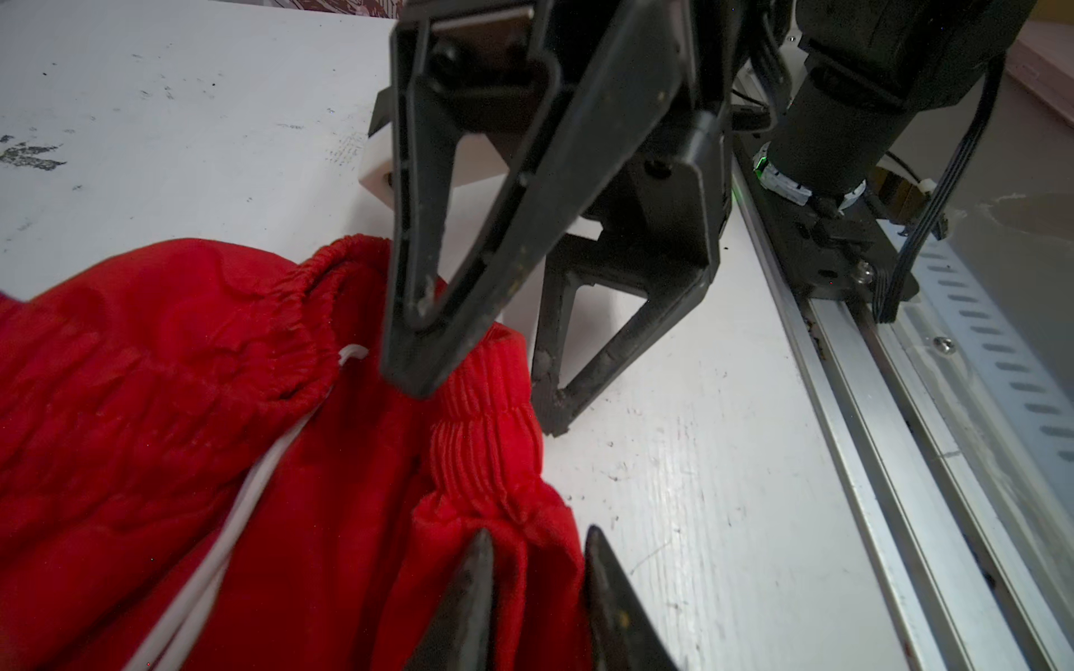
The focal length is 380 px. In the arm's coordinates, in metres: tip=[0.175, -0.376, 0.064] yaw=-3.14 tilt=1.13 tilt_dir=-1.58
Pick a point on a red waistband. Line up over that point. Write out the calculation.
Red waistband: pixel (483, 418)
Going straight down, the gripper lands at: (531, 545)
Error right in the image: about -0.014 m
Error up in the image: about 0.028 m
Image right, in the arm's axes = (cos(yaw), sin(yaw)) = (cos(-3.14), sin(-3.14)) = (-1.000, -0.002)
Image up, in the arm's axes = (-sin(yaw), cos(yaw)) = (0.002, -1.000)
Move = error right * image right + error up * image up = -0.014 * (-1.000, -0.002) + 0.028 * (0.002, -1.000) = (0.014, -0.028) m
Goal = tip + move = (0.175, -0.376) + (0.014, -0.028) = (0.189, -0.404) m
Length of the move = sqrt(0.014^2 + (-0.028)^2) = 0.031 m
Lined up to begin with (within 0.02 m)? 0.031 >= 0.02, so no
